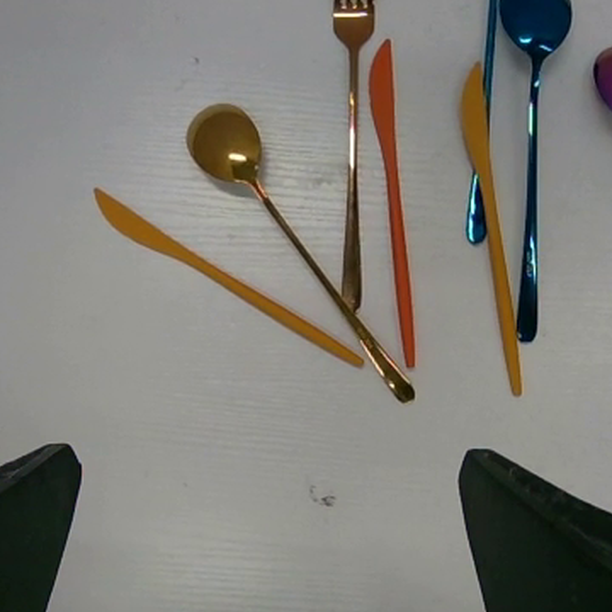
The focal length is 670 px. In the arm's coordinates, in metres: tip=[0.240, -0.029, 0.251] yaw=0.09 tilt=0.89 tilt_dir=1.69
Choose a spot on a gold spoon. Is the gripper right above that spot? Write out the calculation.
Gold spoon: pixel (225, 140)
Spot straight below the gripper: (299, 414)
Error right in the image: about -0.042 m
Error up in the image: about 0.155 m
Image right, in the arm's axes = (cos(yaw), sin(yaw)) = (cos(0.09), sin(0.09)) = (0.996, 0.090)
Image up, in the arm's axes = (-sin(yaw), cos(yaw)) = (-0.090, 0.996)
Move = error right * image right + error up * image up = -0.042 * (0.996, 0.090) + 0.155 * (-0.090, 0.996) = (-0.056, 0.151) m
Goal = tip + move = (0.240, -0.029) + (-0.056, 0.151) = (0.184, 0.122) m
Distance to move = sqrt((-0.056)^2 + 0.151^2) = 0.161 m
Lined up (within 0.02 m)? 0.161 >= 0.02, so no
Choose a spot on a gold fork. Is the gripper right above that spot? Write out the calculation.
Gold fork: pixel (352, 119)
Spot straight below the gripper: (299, 414)
Error right in the image: about 0.030 m
Error up in the image: about 0.169 m
Image right, in the arm's axes = (cos(yaw), sin(yaw)) = (cos(0.09), sin(0.09)) = (0.996, 0.090)
Image up, in the arm's axes = (-sin(yaw), cos(yaw)) = (-0.090, 0.996)
Move = error right * image right + error up * image up = 0.030 * (0.996, 0.090) + 0.169 * (-0.090, 0.996) = (0.015, 0.171) m
Goal = tip + move = (0.240, -0.029) + (0.015, 0.171) = (0.255, 0.142) m
Distance to move = sqrt(0.015^2 + 0.171^2) = 0.172 m
Lined up (within 0.02 m)? 0.172 >= 0.02, so no
